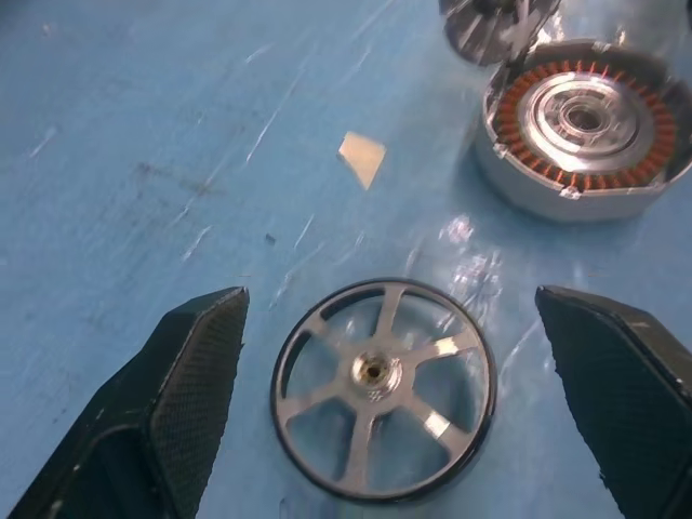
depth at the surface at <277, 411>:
15.7 centimeters
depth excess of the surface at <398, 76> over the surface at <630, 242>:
4.7 centimeters
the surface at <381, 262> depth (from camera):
20.4 centimeters
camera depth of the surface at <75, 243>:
22.0 centimeters
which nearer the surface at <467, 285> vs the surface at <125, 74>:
the surface at <467, 285>
